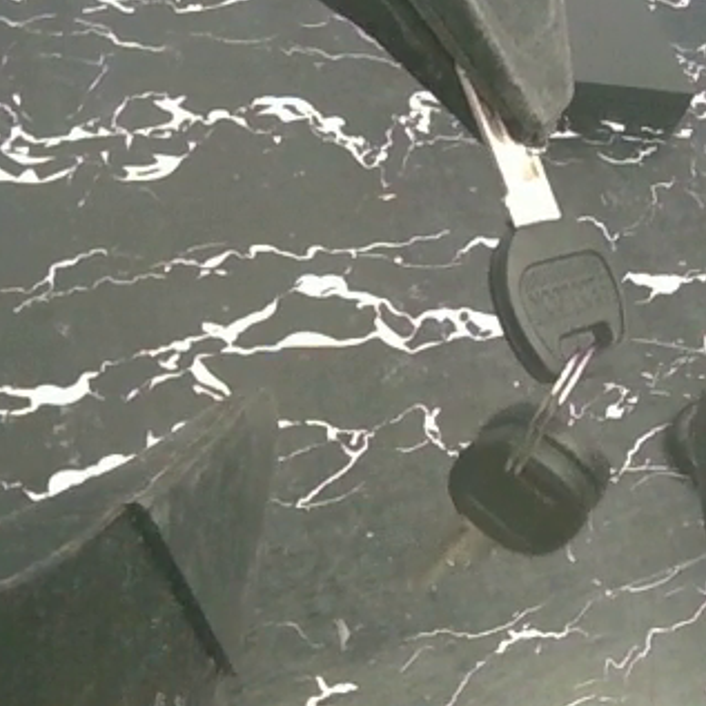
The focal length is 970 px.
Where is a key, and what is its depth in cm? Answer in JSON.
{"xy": [560, 295], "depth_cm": 14.0}
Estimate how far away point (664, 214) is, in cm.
49.6
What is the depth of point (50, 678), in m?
0.07
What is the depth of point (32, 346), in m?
0.34
